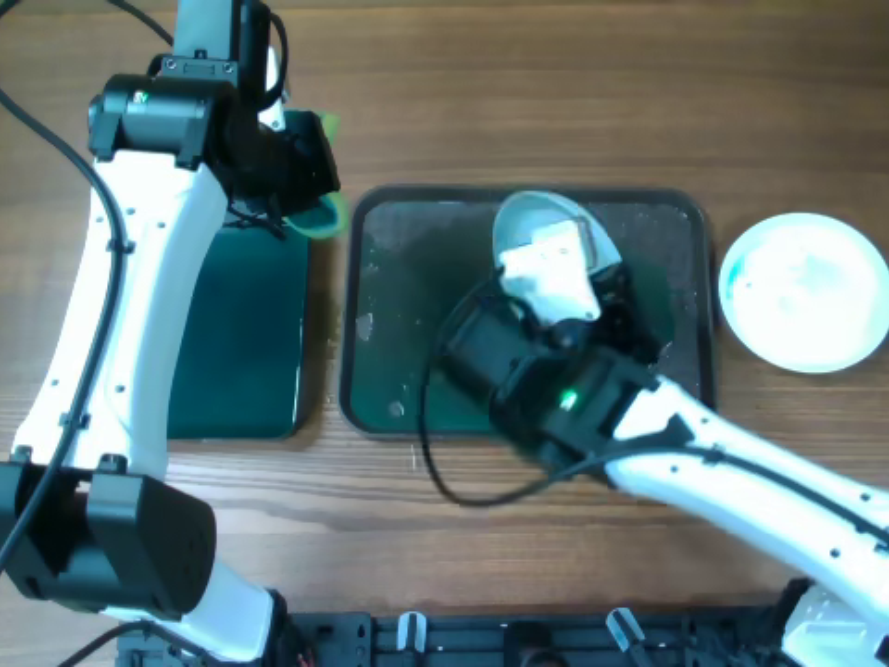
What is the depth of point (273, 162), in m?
0.611
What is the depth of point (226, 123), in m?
0.494
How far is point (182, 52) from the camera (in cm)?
54.3
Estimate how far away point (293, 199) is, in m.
0.665
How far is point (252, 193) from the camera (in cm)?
62.2
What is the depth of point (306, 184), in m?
0.663
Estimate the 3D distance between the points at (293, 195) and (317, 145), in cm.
4.3
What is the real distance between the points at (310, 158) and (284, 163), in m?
0.035
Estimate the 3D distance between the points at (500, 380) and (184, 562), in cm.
22.5
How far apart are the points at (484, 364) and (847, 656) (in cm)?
31.7
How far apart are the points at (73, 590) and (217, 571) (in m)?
0.132
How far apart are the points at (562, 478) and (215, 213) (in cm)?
26.8
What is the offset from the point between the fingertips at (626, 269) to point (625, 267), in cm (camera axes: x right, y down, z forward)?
-0.4, -0.1, -1.3
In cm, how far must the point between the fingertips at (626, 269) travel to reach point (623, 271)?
2.1
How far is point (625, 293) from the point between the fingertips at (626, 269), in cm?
10.4
